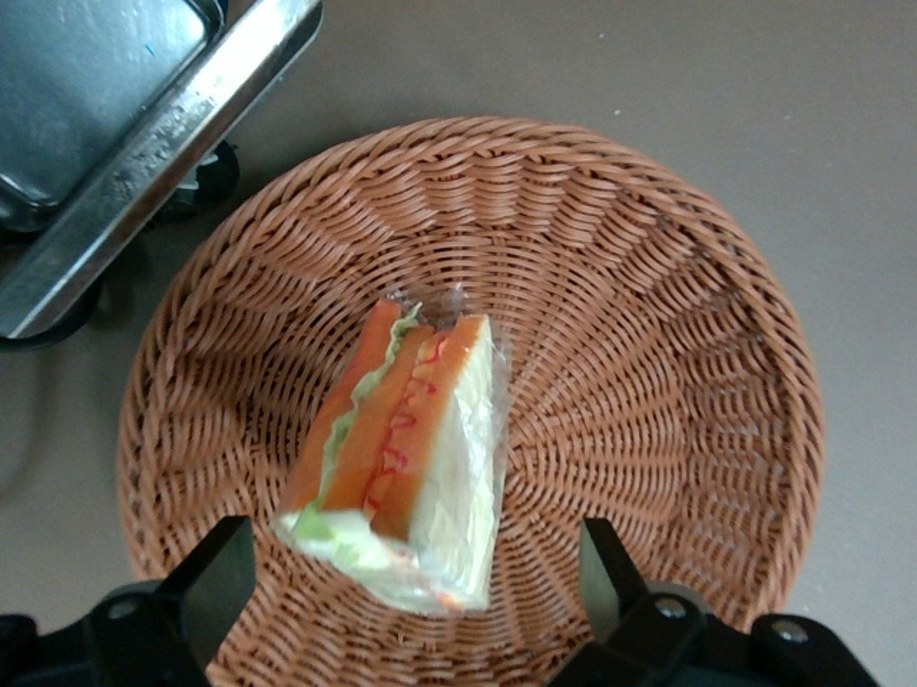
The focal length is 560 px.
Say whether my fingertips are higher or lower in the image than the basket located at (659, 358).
Lower
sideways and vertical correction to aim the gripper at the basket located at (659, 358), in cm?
10.9 centimetres right, 3.0 centimetres up
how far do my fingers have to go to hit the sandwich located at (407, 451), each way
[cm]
0.4 centimetres left, 2.2 centimetres up, 0.6 centimetres forward
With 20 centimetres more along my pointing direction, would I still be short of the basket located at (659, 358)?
No
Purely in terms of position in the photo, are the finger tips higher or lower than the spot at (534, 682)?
Higher
